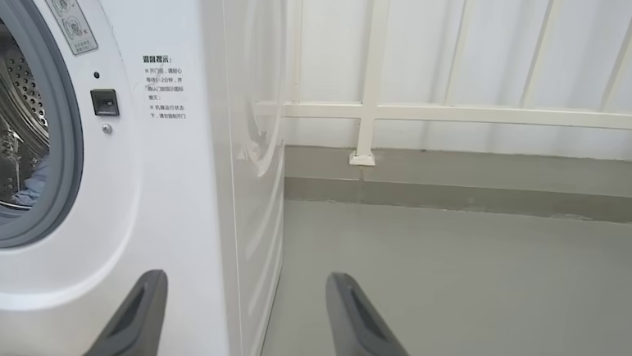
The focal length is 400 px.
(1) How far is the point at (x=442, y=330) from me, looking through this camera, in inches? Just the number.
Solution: 26.7
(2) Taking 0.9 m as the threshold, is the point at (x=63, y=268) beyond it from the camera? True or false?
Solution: false
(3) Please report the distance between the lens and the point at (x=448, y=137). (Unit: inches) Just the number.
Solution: 45.5
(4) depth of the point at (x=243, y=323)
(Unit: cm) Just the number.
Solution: 45.1
